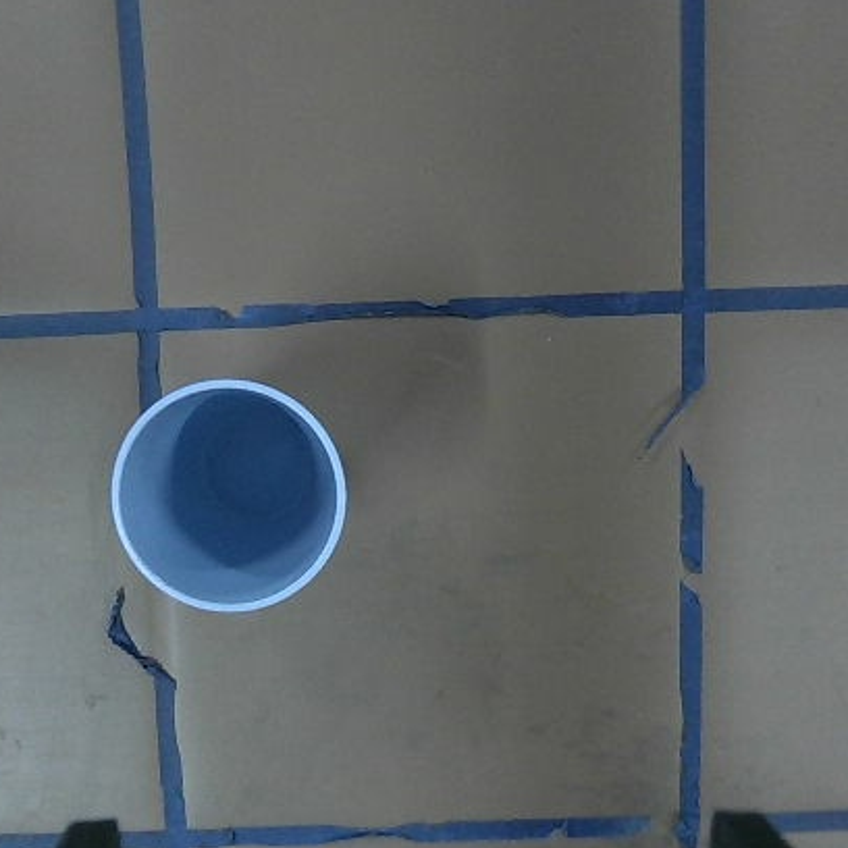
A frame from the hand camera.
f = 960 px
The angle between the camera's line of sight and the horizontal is 84°.
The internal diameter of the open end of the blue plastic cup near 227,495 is 7 cm.
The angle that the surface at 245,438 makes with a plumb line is 89°.
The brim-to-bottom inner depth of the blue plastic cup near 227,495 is 10 cm.
